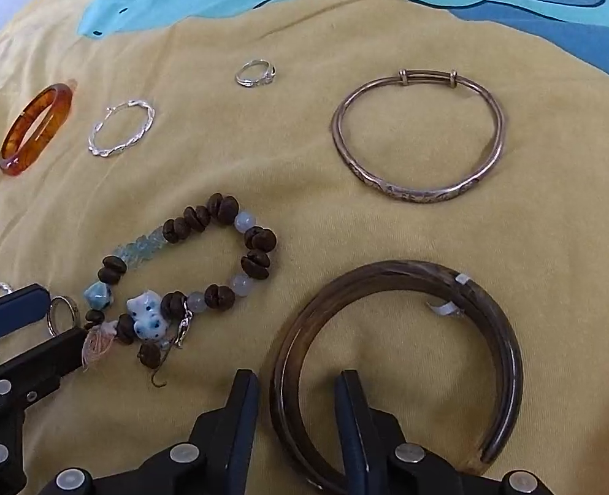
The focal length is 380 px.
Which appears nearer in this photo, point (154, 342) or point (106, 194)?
point (154, 342)

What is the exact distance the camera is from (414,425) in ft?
0.308

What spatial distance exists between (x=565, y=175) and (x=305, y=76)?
0.118 meters

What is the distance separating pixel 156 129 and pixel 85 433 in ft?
0.456

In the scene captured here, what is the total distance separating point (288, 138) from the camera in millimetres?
148

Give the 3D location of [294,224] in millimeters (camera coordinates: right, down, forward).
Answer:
(-3, -8, 130)

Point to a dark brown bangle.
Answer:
(503, 358)

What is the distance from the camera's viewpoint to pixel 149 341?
121 millimetres

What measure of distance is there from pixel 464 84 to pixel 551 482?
152mm

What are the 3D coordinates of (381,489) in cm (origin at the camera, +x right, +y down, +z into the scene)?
(1.6, 4.8, 6.3)

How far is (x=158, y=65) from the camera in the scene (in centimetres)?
19.1

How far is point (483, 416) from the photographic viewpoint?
0.294 feet

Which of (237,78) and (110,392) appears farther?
(237,78)

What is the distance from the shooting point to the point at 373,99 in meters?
0.149

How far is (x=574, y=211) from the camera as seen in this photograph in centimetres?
10.7

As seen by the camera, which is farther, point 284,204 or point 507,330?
point 284,204

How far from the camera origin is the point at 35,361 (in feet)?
0.358

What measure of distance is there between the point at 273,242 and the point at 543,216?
0.093 metres
